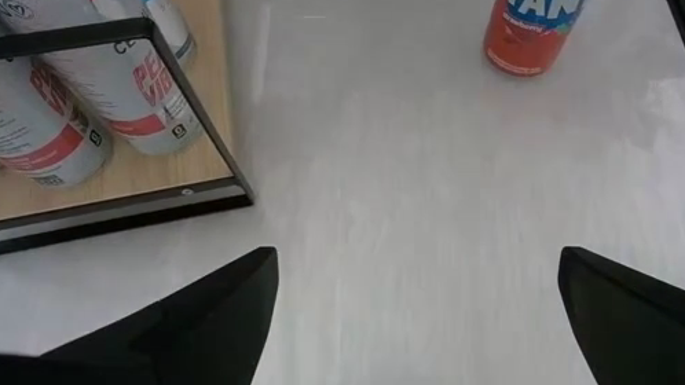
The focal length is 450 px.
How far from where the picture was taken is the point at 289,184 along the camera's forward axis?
0.35m

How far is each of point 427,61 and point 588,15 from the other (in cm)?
16.7

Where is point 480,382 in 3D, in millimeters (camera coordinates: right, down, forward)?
(89, 123, 281)

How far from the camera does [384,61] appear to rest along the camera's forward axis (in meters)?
0.39

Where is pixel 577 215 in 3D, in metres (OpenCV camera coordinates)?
(0.177, 0.017, 0.323)

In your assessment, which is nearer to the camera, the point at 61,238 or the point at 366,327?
the point at 366,327

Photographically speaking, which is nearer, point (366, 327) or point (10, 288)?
point (366, 327)

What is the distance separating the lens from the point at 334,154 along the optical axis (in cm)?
35.6

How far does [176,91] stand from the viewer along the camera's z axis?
27.1 centimetres

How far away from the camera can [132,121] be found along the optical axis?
0.27 metres

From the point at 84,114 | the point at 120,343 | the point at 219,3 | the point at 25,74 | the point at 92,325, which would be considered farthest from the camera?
the point at 219,3

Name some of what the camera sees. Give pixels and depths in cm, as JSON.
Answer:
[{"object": "shelf", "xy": [68, 197], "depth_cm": 30.0}, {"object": "tabletop", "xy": [453, 211], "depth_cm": 33.0}]

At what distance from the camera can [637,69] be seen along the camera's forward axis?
1.229 feet

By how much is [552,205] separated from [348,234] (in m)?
0.16

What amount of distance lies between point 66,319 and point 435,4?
397 mm

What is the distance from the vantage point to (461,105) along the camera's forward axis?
1.210 ft

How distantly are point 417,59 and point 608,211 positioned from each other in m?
0.20

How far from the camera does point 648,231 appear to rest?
1.032 feet
